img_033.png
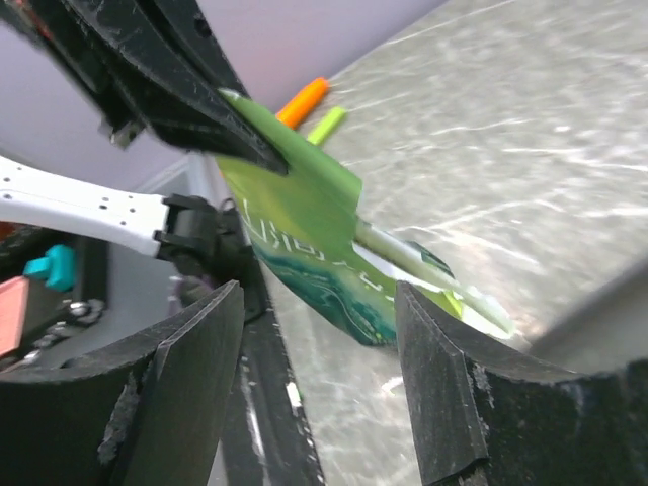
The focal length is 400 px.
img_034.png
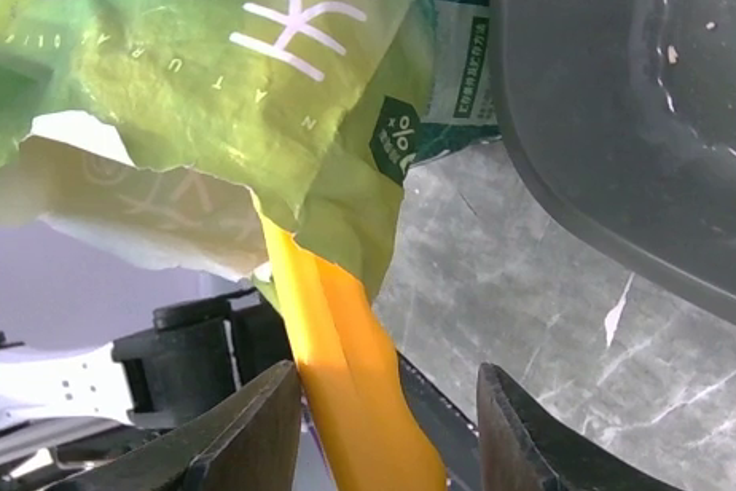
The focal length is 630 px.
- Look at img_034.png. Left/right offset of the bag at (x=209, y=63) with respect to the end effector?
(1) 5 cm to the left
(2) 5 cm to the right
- 1
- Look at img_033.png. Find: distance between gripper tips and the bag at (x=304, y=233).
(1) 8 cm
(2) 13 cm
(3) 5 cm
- 2
